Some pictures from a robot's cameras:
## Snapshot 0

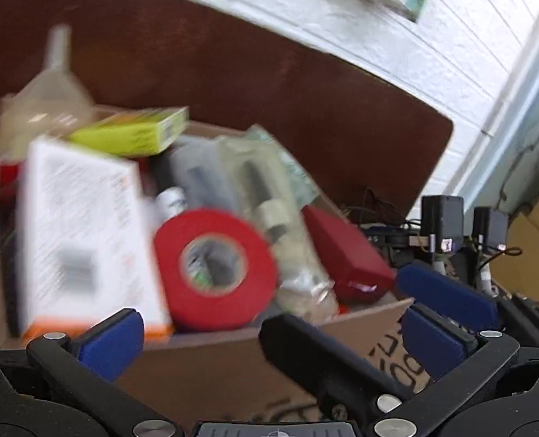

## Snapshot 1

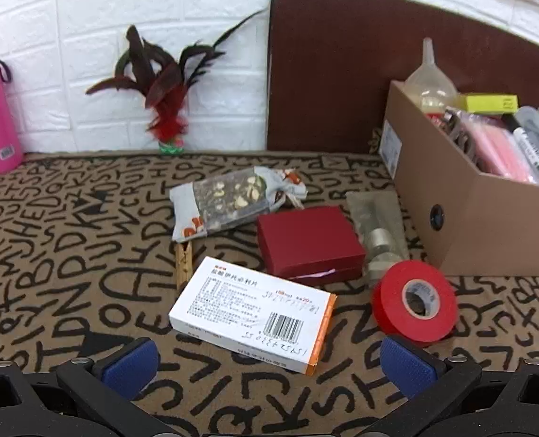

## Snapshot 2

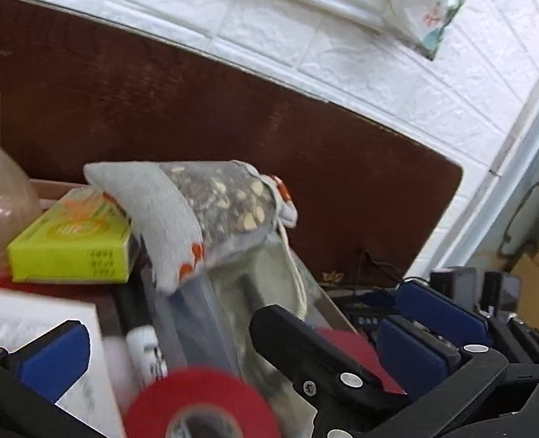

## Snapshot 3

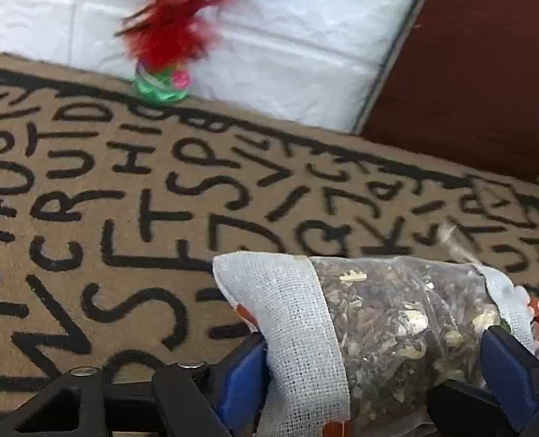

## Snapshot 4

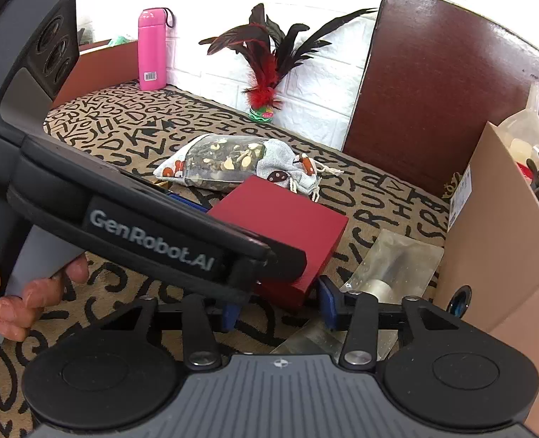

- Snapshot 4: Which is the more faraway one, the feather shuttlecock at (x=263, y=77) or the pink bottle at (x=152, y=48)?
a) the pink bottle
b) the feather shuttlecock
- a
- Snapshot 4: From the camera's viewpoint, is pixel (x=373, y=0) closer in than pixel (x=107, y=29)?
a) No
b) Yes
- b
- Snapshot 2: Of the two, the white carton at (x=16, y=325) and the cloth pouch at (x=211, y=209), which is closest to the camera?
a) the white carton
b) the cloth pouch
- a
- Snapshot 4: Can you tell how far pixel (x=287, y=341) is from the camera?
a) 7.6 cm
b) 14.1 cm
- b
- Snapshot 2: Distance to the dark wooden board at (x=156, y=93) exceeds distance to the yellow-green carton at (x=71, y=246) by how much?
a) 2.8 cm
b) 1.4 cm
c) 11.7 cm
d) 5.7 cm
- c
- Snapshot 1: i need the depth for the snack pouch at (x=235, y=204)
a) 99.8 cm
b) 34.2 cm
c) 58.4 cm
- b
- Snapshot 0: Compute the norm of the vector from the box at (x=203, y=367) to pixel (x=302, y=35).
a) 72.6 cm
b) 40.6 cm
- b
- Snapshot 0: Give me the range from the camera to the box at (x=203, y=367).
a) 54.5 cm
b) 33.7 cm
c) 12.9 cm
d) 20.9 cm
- d
